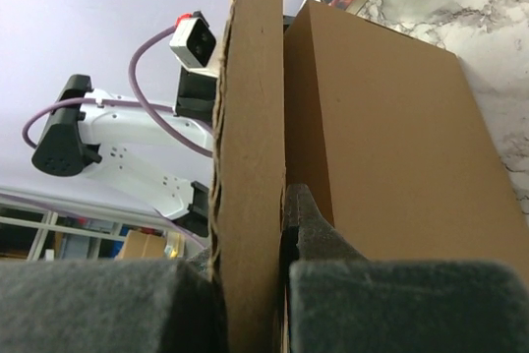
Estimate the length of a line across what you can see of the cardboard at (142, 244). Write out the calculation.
Physical size ≈ 11.0 cm
Opposite edges: (123, 244), (165, 244)
Apparent size = 165 − 123 = 42 px
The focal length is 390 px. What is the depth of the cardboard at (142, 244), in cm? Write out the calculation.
Depth = focal length × physical size ÷ apparent size = 390 × 11.0 ÷ 42 = 102.1 cm
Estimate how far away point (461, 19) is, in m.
0.44
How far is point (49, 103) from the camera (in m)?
0.85
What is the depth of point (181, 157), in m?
1.01
